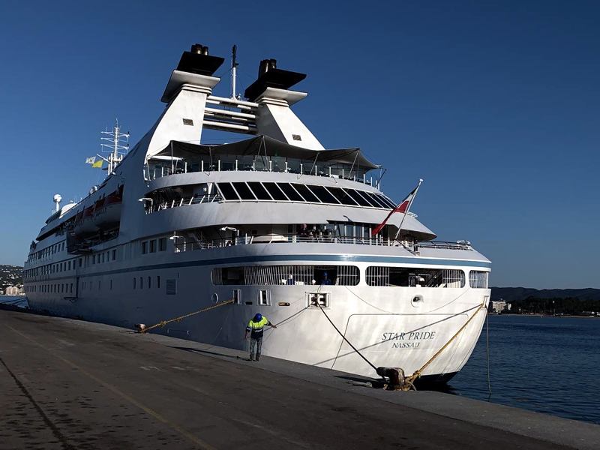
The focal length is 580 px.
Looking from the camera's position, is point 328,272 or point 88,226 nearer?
point 328,272

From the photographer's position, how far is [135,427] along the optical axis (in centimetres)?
928

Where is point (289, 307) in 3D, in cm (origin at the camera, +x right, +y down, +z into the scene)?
(-35, 290, 2014)

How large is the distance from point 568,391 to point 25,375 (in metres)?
27.1

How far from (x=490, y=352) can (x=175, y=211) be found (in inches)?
1419

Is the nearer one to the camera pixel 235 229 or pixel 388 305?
pixel 388 305

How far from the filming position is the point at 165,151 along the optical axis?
3083cm

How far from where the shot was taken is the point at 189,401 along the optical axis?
11484mm

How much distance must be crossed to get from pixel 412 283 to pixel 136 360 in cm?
1073

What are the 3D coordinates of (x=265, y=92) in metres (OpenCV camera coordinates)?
(-2.21, -8.56, 37.22)

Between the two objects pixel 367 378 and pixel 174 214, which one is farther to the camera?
pixel 174 214

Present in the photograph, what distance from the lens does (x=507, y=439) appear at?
29.7 feet

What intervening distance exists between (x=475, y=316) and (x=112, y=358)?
13253mm

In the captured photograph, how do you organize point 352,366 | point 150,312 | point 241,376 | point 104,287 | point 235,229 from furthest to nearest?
point 104,287 → point 150,312 → point 235,229 → point 352,366 → point 241,376

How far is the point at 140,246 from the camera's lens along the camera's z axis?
31.5m

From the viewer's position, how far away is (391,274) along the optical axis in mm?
23906

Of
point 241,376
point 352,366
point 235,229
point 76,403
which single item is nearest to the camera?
point 76,403

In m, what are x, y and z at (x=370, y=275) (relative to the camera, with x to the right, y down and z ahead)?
(2.57, 1.84, 20.88)

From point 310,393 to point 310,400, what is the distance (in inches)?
34.1

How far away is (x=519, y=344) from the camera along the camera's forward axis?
6147 cm

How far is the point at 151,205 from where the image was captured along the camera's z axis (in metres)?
30.3

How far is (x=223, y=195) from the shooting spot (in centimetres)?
2566

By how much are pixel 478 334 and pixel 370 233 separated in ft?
19.7
